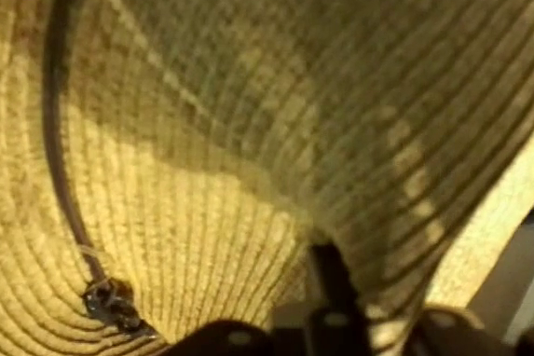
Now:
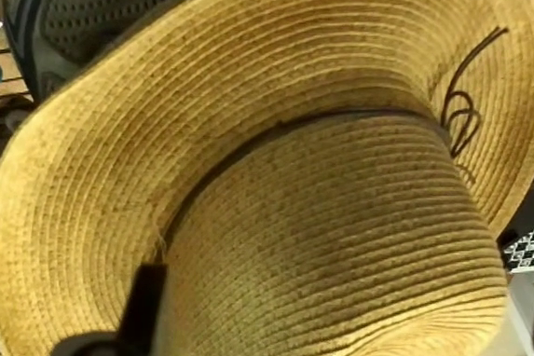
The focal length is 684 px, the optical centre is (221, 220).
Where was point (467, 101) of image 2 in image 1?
out of view
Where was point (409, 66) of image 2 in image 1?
out of view
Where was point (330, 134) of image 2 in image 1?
out of view
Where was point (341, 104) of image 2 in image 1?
out of view
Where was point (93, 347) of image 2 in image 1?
on the gripper
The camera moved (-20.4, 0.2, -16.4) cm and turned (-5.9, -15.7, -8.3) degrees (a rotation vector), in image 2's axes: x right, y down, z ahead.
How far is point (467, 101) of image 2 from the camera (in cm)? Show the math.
Same point in image 1: out of view, so can't triangulate
Estimated depth ≈ 32.8 cm
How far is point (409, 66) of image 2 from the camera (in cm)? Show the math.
Same point in image 1: out of view, so can't triangulate
Estimated depth ≈ 29.4 cm
